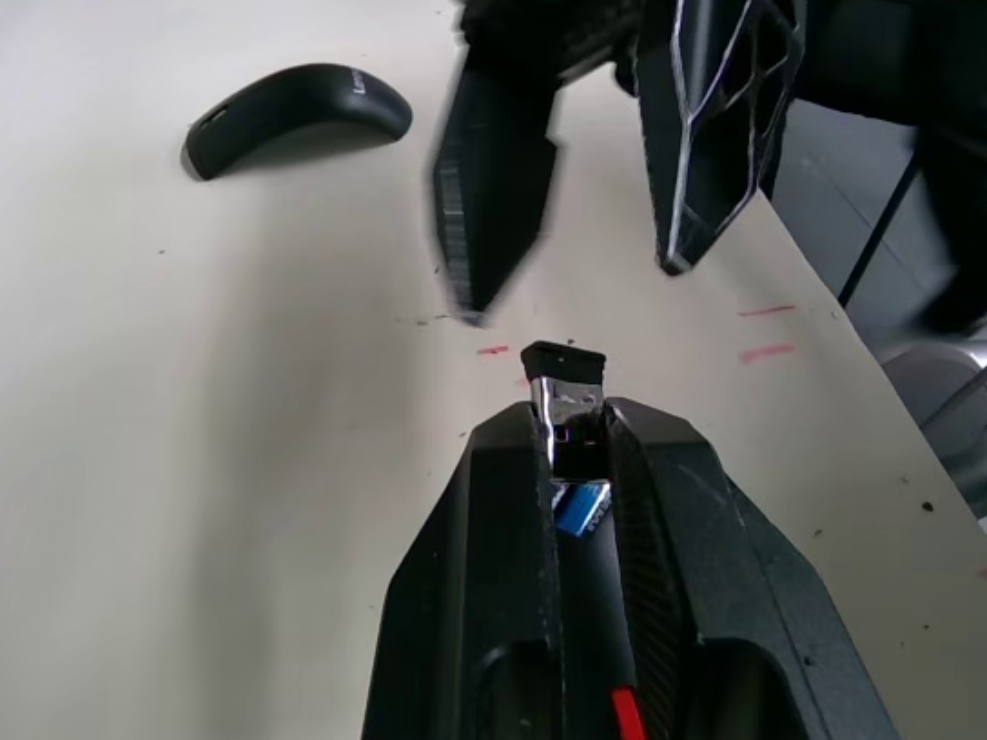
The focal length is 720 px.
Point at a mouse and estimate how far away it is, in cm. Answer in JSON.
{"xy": [300, 97], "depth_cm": 34.6}
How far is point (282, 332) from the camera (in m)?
0.277
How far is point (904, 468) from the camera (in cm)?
22.4
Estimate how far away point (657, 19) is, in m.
0.100
